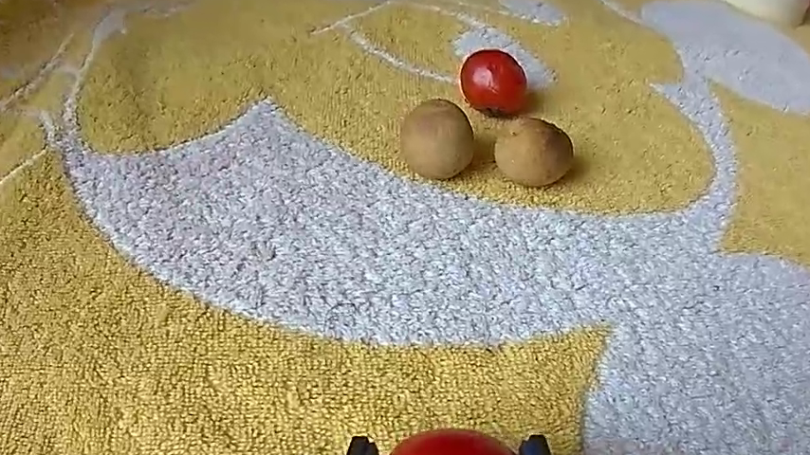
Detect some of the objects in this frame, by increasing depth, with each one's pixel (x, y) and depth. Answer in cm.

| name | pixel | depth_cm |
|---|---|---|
| brown round fruit | [437, 137] | 19.5 |
| brown round fruit | [531, 153] | 19.5 |

